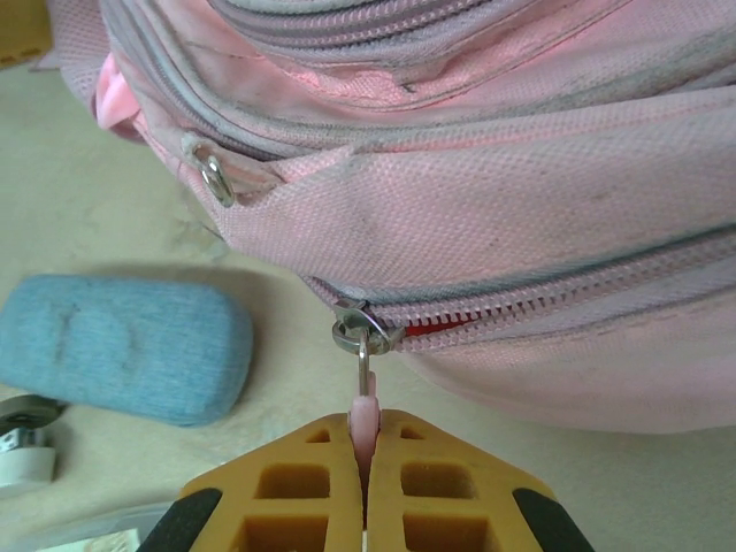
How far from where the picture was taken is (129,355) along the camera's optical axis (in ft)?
0.634

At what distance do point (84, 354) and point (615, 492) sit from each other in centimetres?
21.7

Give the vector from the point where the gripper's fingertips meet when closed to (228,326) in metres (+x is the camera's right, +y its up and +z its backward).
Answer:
(-0.064, 0.013, -0.104)

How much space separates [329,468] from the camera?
71 millimetres

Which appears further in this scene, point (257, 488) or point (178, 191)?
point (178, 191)

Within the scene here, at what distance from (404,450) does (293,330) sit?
0.441ft

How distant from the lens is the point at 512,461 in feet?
0.497

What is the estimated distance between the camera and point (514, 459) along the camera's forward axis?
15.2cm

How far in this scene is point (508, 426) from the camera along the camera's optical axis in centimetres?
15.6

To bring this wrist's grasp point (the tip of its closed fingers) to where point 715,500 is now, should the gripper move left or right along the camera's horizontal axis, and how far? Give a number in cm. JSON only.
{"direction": "right", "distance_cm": 9.9}

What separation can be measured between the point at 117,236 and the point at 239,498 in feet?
0.852

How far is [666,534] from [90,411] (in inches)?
9.75

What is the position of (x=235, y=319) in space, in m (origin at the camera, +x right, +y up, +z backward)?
(-0.060, -0.020, -0.200)

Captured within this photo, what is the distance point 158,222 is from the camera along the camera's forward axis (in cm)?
26.8

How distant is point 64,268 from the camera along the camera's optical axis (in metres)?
0.278

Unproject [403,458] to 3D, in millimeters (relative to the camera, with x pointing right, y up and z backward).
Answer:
(5, -30, -73)

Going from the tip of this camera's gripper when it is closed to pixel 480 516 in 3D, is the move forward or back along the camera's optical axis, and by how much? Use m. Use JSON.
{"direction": "back", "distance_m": 0.035}

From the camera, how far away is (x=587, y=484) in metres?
0.142

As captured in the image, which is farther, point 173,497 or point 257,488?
point 173,497

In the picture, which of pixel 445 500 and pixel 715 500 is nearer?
pixel 445 500

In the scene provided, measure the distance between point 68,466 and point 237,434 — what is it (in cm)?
9.6

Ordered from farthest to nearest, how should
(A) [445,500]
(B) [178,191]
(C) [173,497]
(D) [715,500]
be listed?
(B) [178,191], (C) [173,497], (D) [715,500], (A) [445,500]

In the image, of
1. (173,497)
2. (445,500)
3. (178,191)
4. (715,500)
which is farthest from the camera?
(178,191)

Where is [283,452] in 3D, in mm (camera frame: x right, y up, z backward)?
(-15, -30, -75)

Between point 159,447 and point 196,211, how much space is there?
12.8 cm

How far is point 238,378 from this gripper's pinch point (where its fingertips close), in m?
0.113

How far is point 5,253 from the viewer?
1.017 feet
